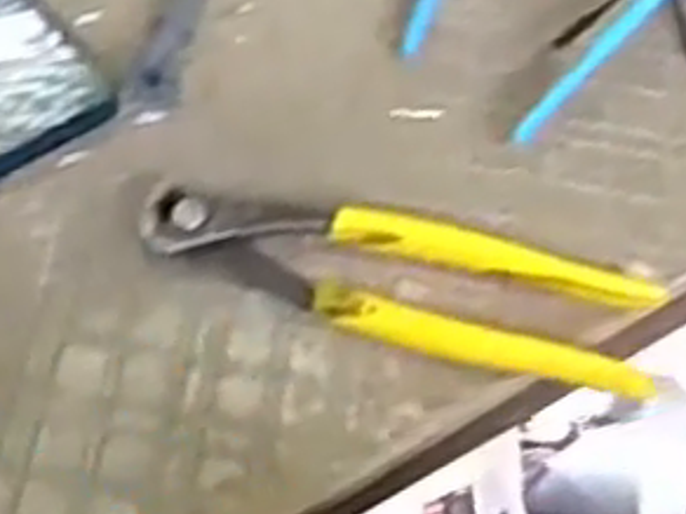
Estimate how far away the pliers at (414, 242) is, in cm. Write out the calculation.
Edge pixels: (141, 235), (650, 375)
Physical size across the line of sight ≈ 17.2 cm
Size in pixels = √((650 - 141)² + (375 - 235)²) = 528 px
Focal length ≈ 1450 px
Depth = focal length × physical size / size in pixels = 1450 × 17.2 / 528 = 47.2 cm
